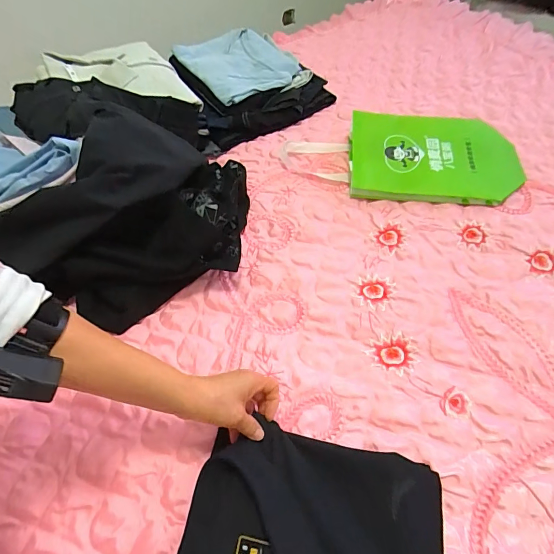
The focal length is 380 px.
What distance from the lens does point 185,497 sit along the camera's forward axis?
1.403 ft

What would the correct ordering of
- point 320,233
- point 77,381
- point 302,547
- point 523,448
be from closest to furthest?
point 77,381 < point 302,547 < point 523,448 < point 320,233

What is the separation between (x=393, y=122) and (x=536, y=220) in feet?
1.050

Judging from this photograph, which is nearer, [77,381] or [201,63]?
[77,381]

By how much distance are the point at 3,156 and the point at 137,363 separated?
0.548 metres

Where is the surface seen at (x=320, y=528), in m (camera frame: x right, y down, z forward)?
(0.045, 0.259, 0.389)

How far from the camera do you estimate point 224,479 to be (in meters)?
0.406

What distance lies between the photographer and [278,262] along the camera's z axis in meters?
0.628

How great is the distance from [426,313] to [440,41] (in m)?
0.969

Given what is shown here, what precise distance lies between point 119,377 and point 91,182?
294 mm

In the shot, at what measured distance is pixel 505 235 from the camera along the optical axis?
638 mm

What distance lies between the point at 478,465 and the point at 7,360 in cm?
48.3

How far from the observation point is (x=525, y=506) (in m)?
0.408

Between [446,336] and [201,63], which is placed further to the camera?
[201,63]

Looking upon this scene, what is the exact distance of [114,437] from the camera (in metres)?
0.477

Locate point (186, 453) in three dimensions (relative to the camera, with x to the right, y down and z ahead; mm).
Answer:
(-110, 214, 458)

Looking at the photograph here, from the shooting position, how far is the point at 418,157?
0.721 meters

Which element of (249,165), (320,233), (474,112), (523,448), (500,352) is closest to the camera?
(523,448)

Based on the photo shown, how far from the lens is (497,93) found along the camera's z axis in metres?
0.902

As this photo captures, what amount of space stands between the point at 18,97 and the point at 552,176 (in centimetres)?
101.7

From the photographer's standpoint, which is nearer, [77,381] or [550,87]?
[77,381]

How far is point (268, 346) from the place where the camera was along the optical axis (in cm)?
54.0

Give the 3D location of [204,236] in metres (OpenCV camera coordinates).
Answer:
(-0.108, -0.061, 0.564)
